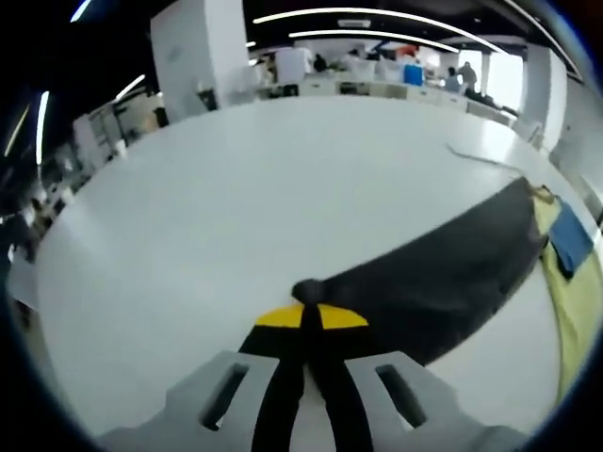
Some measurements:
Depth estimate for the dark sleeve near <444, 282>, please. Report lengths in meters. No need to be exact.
Approx. 0.13 m
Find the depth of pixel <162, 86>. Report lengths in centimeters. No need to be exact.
Approx. 165 cm
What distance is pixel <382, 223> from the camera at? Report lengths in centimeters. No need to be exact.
Approx. 19 cm
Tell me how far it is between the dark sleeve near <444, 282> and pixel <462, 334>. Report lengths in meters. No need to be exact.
Approx. 0.05 m
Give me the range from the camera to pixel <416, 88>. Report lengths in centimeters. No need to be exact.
Approx. 153 cm
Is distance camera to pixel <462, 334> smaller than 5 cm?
No
